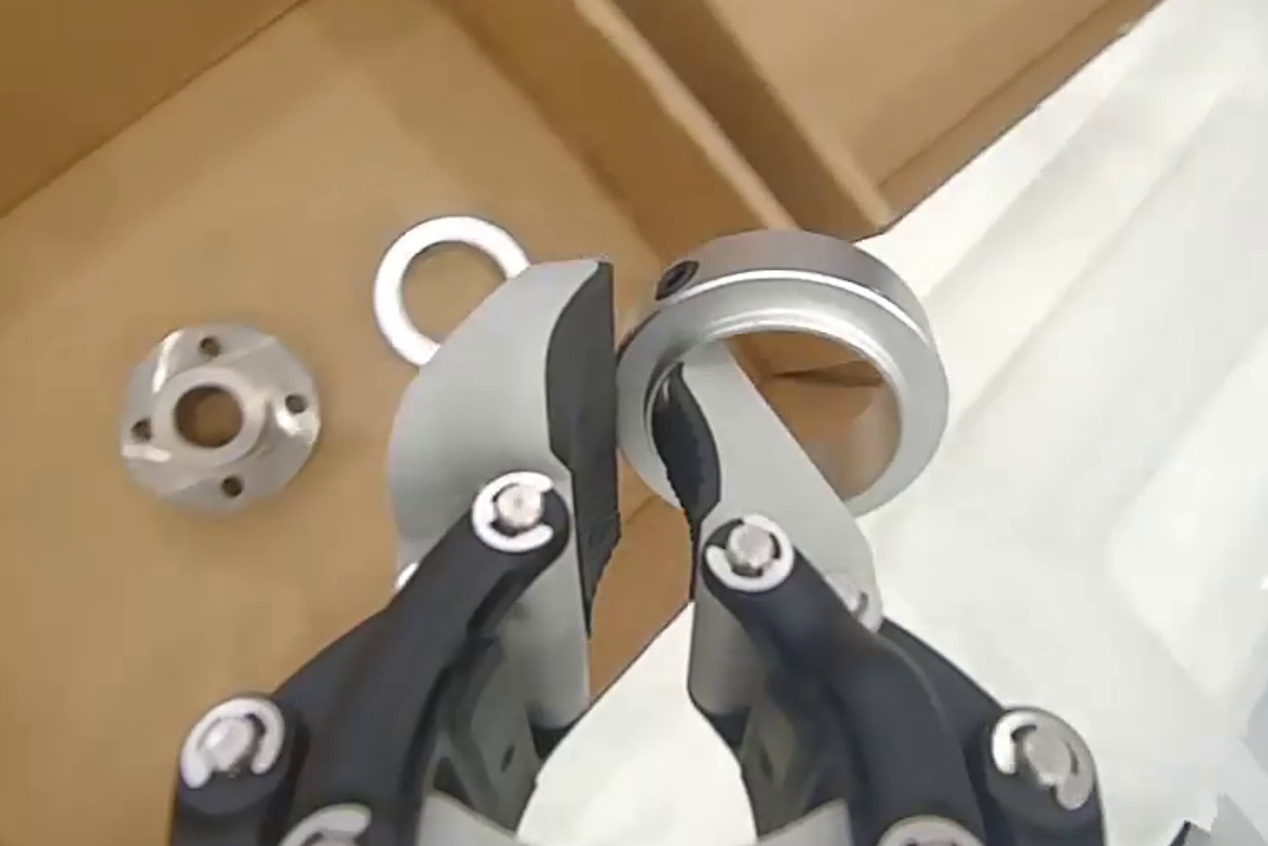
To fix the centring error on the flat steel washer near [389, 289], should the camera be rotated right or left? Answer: Left
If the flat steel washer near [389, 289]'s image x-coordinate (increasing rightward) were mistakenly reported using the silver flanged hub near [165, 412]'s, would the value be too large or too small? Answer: Too small
